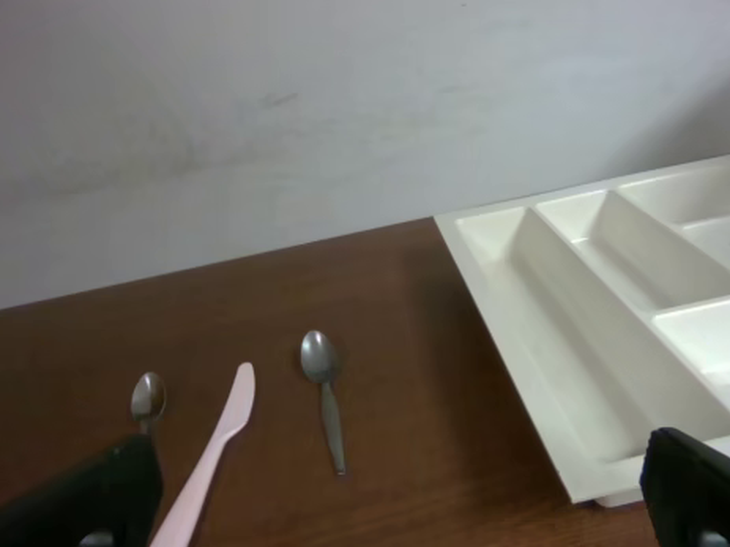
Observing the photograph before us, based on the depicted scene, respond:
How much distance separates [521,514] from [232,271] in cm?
42.9

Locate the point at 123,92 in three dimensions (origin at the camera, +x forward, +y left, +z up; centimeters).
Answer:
(55.4, 25.0, 18.9)

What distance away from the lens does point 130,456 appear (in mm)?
89

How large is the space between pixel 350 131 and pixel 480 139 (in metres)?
0.15

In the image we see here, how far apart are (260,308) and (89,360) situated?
0.16m

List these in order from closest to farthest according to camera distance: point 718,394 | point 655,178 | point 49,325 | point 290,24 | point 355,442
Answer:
point 718,394 → point 355,442 → point 655,178 → point 290,24 → point 49,325

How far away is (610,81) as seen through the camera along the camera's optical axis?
579 mm

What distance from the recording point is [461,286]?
471 millimetres

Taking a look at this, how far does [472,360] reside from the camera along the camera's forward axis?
1.234ft

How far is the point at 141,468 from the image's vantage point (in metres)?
0.09

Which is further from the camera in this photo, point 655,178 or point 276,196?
point 276,196

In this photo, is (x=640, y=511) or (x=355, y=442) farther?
(x=355, y=442)

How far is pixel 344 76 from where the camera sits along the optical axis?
55.9cm

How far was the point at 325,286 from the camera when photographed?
526 mm

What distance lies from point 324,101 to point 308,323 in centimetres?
25.5

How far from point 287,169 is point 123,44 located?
7.92 inches

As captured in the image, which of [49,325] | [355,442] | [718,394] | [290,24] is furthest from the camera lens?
[49,325]

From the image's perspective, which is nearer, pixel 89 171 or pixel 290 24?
pixel 290 24

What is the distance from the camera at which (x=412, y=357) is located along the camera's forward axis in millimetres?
395

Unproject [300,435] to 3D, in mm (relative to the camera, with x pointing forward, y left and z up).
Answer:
(346, 43, -109)

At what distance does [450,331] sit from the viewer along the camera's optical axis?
41.3cm

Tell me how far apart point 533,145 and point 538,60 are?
96 mm

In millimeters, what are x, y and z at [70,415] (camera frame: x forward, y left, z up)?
(422, 233, -113)
